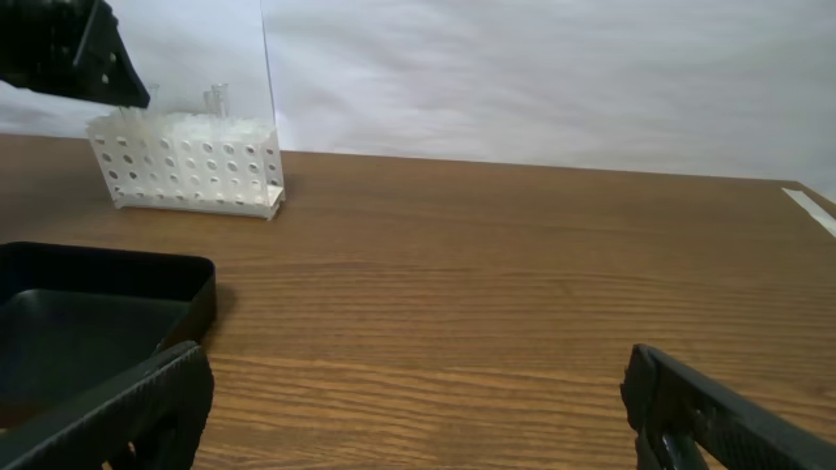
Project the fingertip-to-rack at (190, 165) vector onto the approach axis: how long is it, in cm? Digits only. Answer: 34.5
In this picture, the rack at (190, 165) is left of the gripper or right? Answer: left
